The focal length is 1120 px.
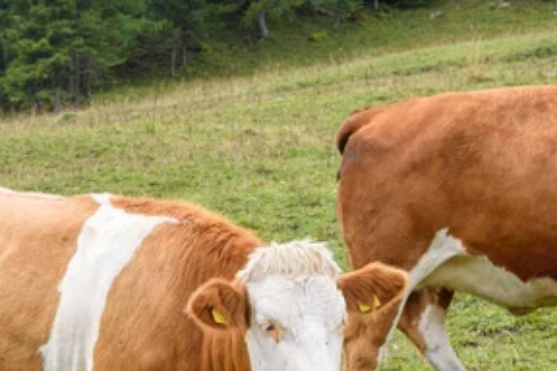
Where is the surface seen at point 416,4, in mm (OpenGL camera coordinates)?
(6422, 8369, -52139)

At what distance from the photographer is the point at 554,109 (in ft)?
24.2

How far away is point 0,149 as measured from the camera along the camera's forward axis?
1995cm

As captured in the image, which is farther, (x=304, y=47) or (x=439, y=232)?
(x=304, y=47)

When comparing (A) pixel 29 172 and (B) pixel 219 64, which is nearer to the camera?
(A) pixel 29 172

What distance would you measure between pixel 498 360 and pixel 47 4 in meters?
37.3

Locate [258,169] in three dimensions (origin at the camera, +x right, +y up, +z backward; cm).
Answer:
(-30, 24, -1687)

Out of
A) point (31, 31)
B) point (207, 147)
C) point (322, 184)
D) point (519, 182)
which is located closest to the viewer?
point (519, 182)

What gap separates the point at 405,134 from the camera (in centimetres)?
752

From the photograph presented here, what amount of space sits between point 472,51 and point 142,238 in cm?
2344

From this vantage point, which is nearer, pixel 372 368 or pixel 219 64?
pixel 372 368

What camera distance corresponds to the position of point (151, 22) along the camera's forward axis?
4660 centimetres

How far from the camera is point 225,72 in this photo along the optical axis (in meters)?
45.7

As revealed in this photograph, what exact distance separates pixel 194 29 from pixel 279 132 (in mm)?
31159

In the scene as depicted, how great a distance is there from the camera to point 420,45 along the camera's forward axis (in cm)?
4128

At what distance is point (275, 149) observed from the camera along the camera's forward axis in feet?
59.1

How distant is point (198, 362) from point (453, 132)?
3.03 meters

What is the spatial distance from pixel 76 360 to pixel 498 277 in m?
3.12

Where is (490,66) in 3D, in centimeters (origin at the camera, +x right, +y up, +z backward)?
(469, 263, -2471)

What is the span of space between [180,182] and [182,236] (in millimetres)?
11034

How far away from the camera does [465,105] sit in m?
7.53

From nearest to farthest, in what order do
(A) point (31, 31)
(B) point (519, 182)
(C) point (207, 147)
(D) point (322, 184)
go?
1. (B) point (519, 182)
2. (D) point (322, 184)
3. (C) point (207, 147)
4. (A) point (31, 31)

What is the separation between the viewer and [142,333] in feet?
16.8
